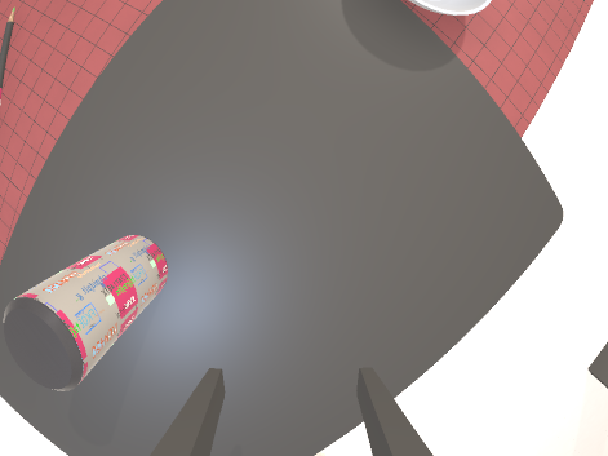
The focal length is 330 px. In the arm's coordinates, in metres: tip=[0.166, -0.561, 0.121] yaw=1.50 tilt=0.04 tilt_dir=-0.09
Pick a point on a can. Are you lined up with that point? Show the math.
Can: at (83, 311)
Going straight down, the gripper lands at: (290, 282)
Gap right in the image ~ -0.099 m
Gap up in the image ~ 0.027 m, after correcting for the viewing angle (in raw pixels, the point is below the landing spot)
Image right, in the arm's axes = (cos(yaw), sin(yaw)) = (cos(1.50), sin(1.50)) = (0.071, 0.997)
Image up, in the arm's axes = (-sin(yaw), cos(yaw)) = (-0.997, 0.071)
Move = gap right * image right + gap up * image up = -0.099 * (0.071, 0.997) + 0.027 * (-0.997, 0.071) = (-0.034, -0.097) m
Target = tip + move = (0.166, -0.561) + (-0.034, -0.097) = (0.132, -0.658) m
Length of the move = sqrt((-0.034)**2 + (-0.097)**2) = 0.103 m
Lined up (within 0.02 m)? 0.103 >= 0.02, so no
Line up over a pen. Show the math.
Pen: at (1, 74)
Going straight down, the gripper lands at: (290, 282)
Gap right in the image ~ -0.271 m
Gap up in the image ~ 0.197 m
Image right, in the arm's axes = (cos(yaw), sin(yaw)) = (cos(1.50), sin(1.50)) = (0.071, 0.997)
Image up, in the arm's axes = (-sin(yaw), cos(yaw)) = (-0.997, 0.071)
Move = gap right * image right + gap up * image up = -0.271 * (0.071, 0.997) + 0.197 * (-0.997, 0.071) = (-0.216, -0.256) m
Target = tip + move = (0.166, -0.561) + (-0.216, -0.256) = (-0.050, -0.817) m
Length of the move = sqrt((-0.216)**2 + (-0.256)**2) = 0.335 m
Lined up before moving (within 0.02 m)? 0.335 >= 0.02, so no
